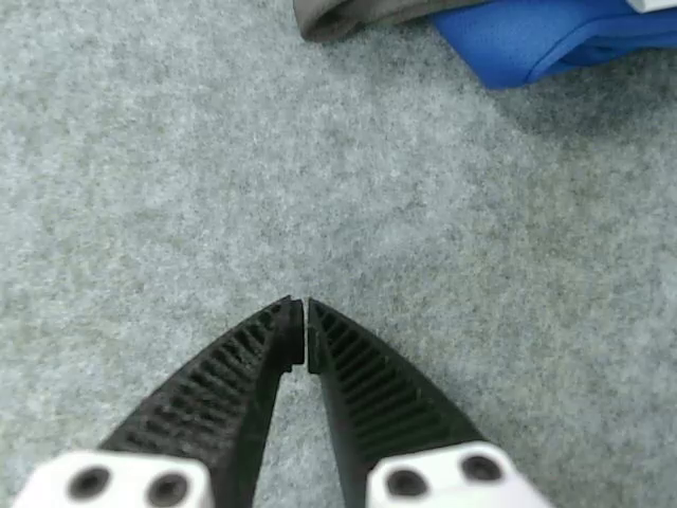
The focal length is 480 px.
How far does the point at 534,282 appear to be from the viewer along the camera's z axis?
0.452ft

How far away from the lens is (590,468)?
0.439ft

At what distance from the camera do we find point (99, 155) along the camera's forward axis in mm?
140

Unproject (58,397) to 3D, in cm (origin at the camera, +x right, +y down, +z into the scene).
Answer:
(-7.7, 4.2, 13.5)

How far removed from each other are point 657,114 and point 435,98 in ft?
0.214

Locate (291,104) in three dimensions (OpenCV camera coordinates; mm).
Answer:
(-12, -42, 141)

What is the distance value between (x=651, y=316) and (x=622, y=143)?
5.1 centimetres

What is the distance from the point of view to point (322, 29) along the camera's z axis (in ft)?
0.441

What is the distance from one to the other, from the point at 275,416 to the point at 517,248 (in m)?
0.083

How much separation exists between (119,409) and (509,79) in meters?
0.138

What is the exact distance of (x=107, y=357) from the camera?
0.136 meters

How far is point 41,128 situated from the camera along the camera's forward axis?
0.141m

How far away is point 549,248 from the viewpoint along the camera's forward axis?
13.8 centimetres

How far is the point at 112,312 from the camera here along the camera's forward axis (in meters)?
0.137

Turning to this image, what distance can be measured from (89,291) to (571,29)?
0.142m

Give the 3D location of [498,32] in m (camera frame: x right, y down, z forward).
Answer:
(0.041, -0.054, 0.120)

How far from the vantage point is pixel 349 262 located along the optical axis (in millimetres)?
138

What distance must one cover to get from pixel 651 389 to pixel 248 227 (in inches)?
4.85
